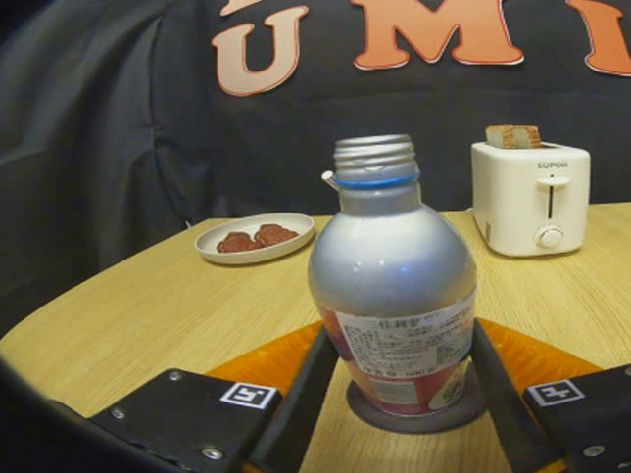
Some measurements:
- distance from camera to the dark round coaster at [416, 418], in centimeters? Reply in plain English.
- The dark round coaster at [416, 418] has a depth from the camera of 14.9 cm.
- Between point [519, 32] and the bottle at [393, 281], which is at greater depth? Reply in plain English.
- Between point [519, 32] and the bottle at [393, 281], the more distant from the lens is point [519, 32].
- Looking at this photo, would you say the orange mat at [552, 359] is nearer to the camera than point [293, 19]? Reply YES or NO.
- YES
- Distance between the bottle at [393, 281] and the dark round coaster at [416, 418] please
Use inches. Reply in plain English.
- The real-world distance between the bottle at [393, 281] and the dark round coaster at [416, 418] is approximately 4.7 in.
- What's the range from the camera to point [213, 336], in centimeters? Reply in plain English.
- The estimated depth of point [213, 336] from the camera is 31.2 cm.
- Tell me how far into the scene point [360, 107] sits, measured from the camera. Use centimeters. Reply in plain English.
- Relative to the camera, point [360, 107] sits at a depth of 72.8 cm.
